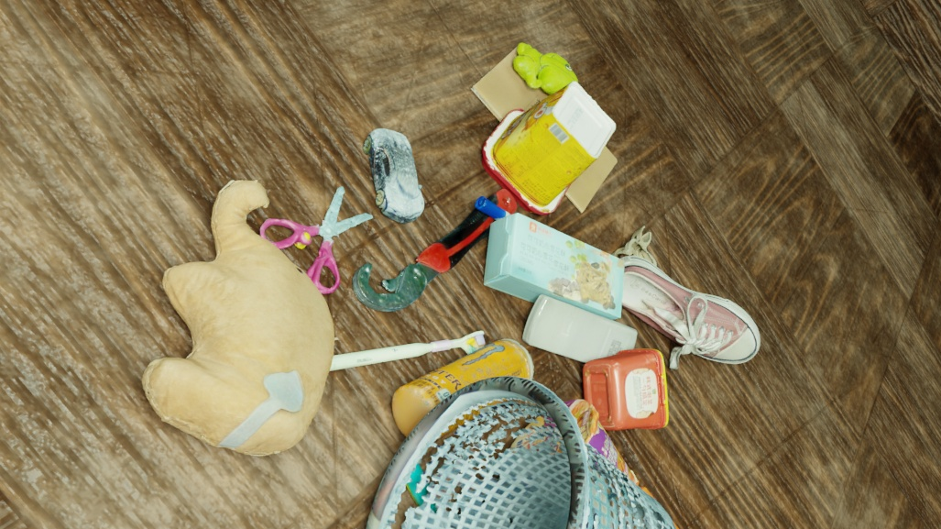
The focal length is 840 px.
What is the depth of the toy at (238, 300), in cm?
66.7
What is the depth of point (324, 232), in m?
0.782
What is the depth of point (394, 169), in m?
0.855
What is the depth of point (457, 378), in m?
0.773
